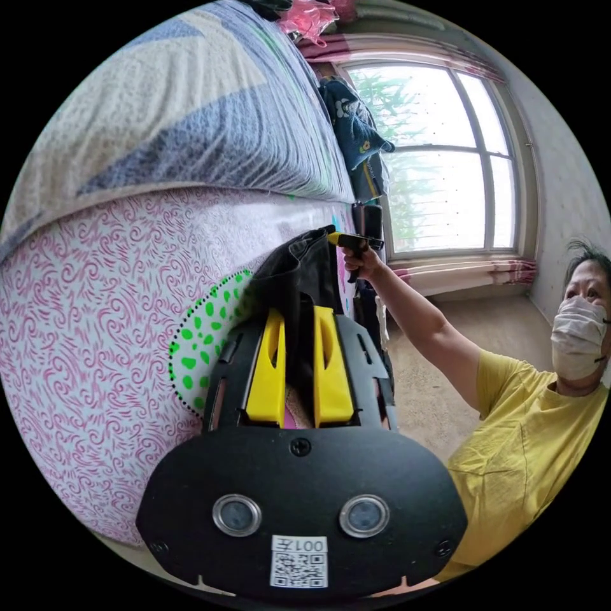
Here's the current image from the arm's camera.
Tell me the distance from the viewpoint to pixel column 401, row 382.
~119.8 centimeters
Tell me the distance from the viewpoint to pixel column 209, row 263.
~11.5 centimeters
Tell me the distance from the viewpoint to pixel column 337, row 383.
~7.4 centimeters
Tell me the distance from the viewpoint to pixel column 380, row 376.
~7.6 centimeters
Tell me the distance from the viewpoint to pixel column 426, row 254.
~158.5 centimeters
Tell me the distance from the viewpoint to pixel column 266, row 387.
~7.1 centimeters
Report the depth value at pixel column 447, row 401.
~93.5 centimeters
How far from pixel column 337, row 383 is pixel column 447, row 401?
~142.9 centimeters
